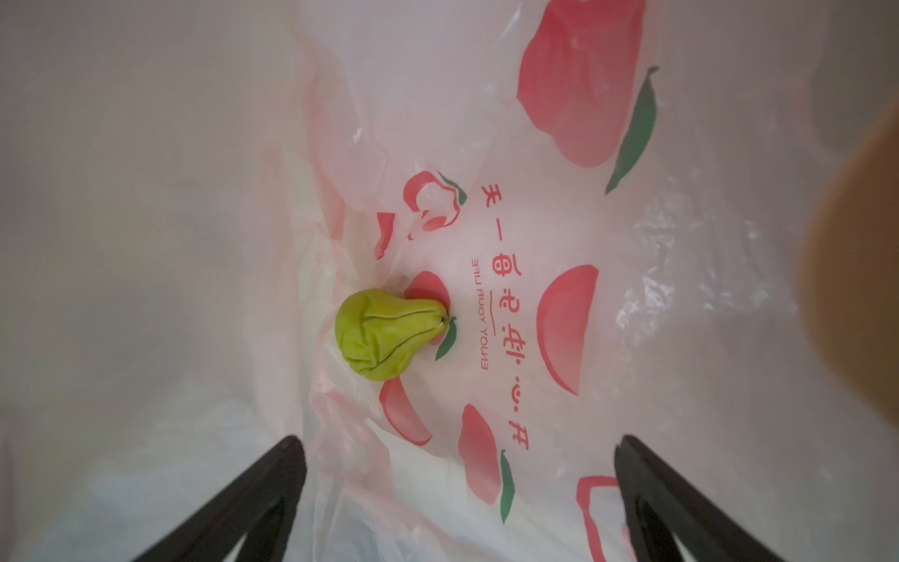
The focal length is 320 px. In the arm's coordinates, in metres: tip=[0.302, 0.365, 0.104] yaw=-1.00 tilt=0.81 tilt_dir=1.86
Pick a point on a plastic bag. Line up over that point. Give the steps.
Plastic bag: at (559, 232)
Where the gripper would land: (587, 350)
Error right in the picture ~ -0.020 m
Error up in the picture ~ 0.053 m
Picture right, in the arm's axes = (cos(yaw), sin(yaw)) = (cos(-1.00), sin(-1.00)) = (0.540, -0.841)
Picture up, in the arm's axes = (-sin(yaw), cos(yaw)) = (0.841, 0.540)
Move = error right * picture right + error up * picture up = -0.020 * (0.540, -0.841) + 0.053 * (0.841, 0.540) = (0.034, 0.045) m
Goal = tip + move = (0.302, 0.365) + (0.034, 0.045) = (0.336, 0.410) m
Length of the move = sqrt(0.034**2 + 0.045**2) = 0.056 m
Lined up already (within 0.02 m)? 0.056 >= 0.02, so no
